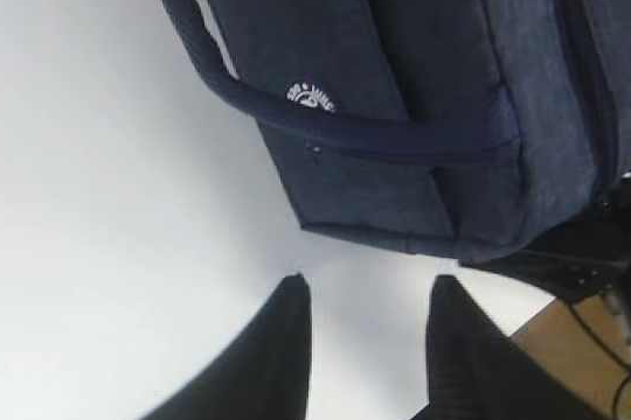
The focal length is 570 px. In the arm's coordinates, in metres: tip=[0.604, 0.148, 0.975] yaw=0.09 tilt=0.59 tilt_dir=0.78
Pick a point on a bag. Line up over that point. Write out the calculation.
Bag: at (453, 78)
Spot straight below the gripper: (186, 220)
Error right in the picture ~ 0.055 m
Error up in the picture ~ 0.060 m
Picture right, in the arm's axes = (cos(yaw), sin(yaw)) = (cos(0.09), sin(0.09)) = (0.996, 0.090)
Picture up, in the arm's axes = (-sin(yaw), cos(yaw)) = (-0.090, 0.996)
Move = error right * picture right + error up * picture up = 0.055 * (0.996, 0.090) + 0.060 * (-0.090, 0.996) = (0.049, 0.065) m
New position = tip + move = (0.604, 0.148) + (0.049, 0.065) = (0.653, 0.213) m
Distance to move = sqrt(0.049**2 + 0.065**2) = 0.081 m
Lined up before moving (within 0.02 m)? 0.081 >= 0.02, so no
